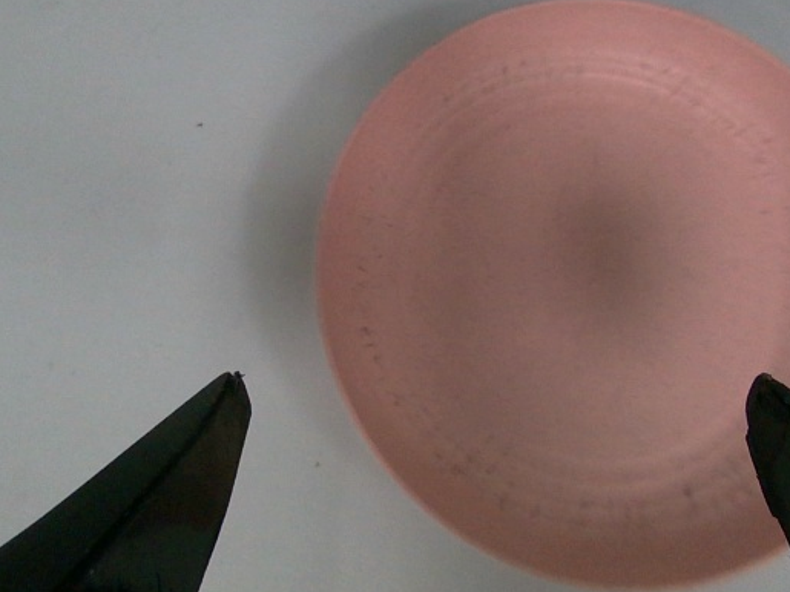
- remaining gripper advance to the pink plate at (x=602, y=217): 159 mm
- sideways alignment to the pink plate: Right: 66 mm
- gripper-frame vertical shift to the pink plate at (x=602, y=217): Down: 51 mm
